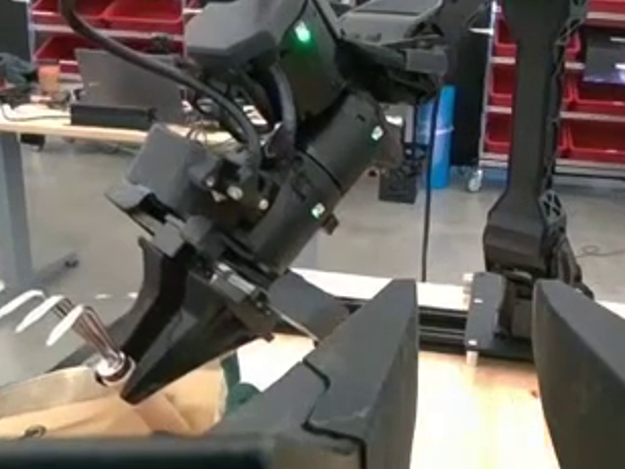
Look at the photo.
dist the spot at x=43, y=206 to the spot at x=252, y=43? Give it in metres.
3.758 m
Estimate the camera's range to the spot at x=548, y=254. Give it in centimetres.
63.5 cm
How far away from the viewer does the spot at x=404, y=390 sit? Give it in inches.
3.4 in
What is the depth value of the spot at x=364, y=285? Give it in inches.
34.2 in
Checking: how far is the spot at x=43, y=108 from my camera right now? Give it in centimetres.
244.7 cm
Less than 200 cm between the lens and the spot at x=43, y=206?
no
